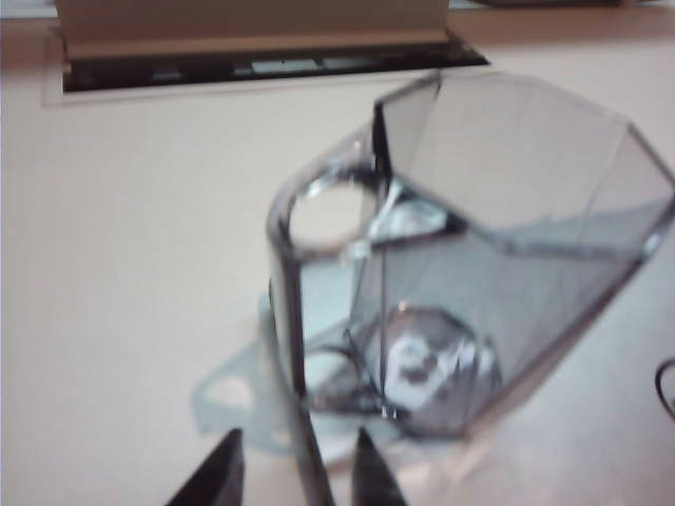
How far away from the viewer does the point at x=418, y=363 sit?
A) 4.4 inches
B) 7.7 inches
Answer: B)
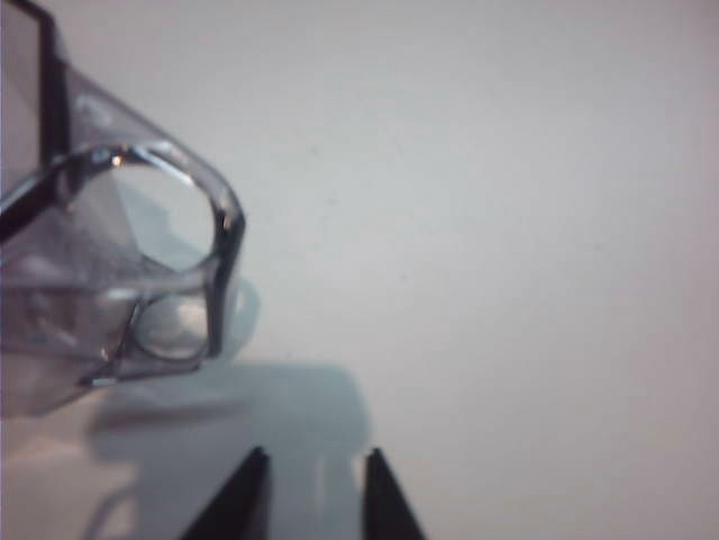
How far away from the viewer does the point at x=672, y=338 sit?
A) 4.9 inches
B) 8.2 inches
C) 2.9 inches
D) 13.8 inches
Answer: B)
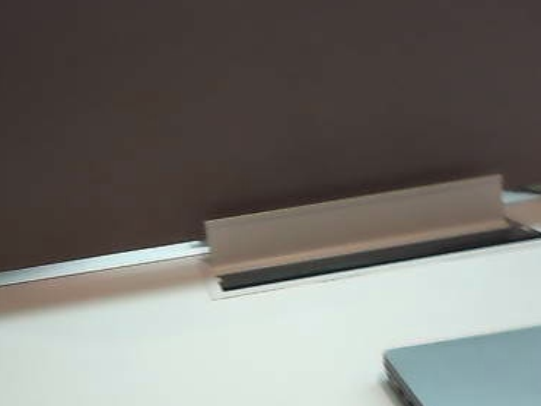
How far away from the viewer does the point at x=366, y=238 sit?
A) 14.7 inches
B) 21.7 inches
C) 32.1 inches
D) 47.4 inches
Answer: C)
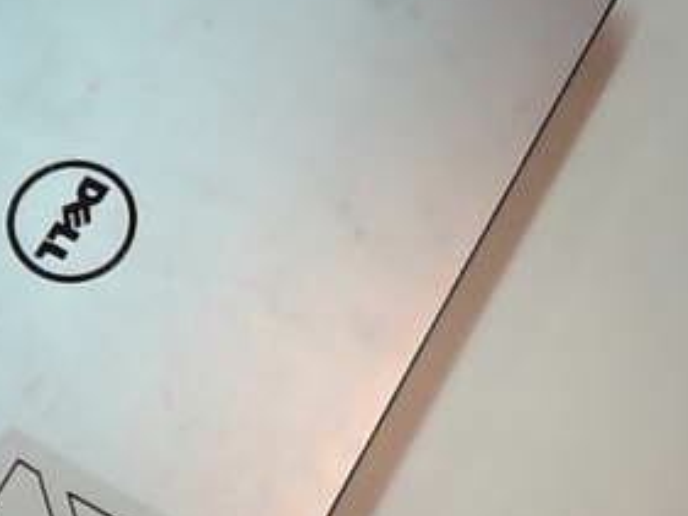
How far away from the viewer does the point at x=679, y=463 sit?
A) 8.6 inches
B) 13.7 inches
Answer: B)
